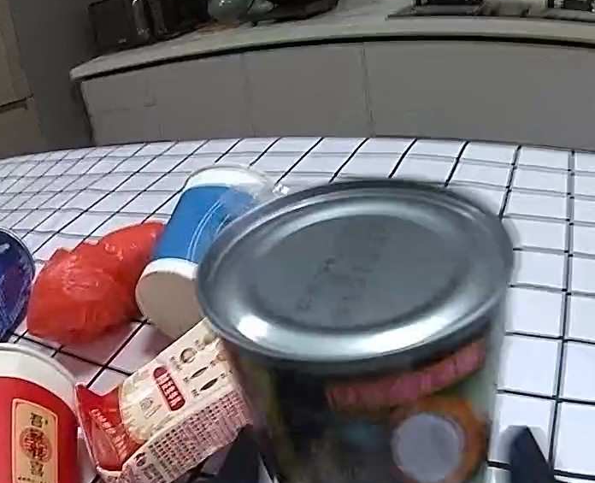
<question>please estimate depth for the upright can at pixel (377,398)
No need to be exact.</question>
<answer>Approximately 7 cm.</answer>
<question>Can you measure the upright can at pixel (377,398) to pixel (71,222)? No need to be exact.</question>
<answer>Approximately 45 cm.</answer>
<question>Who's farther from the camera here, pixel (297,130) or pixel (139,395)?</question>
<answer>Pixel (297,130).</answer>
<question>Camera distance of pixel (270,426)? No need to be exact.</question>
<answer>Approximately 8 cm.</answer>
<question>Can you tell me whether pixel (345,479) or pixel (148,24) is closer to the camera?</question>
<answer>Pixel (345,479).</answer>
<question>For this image, determine the depth of pixel (71,222). No need to be exact.</question>
<answer>Approximately 46 cm.</answer>
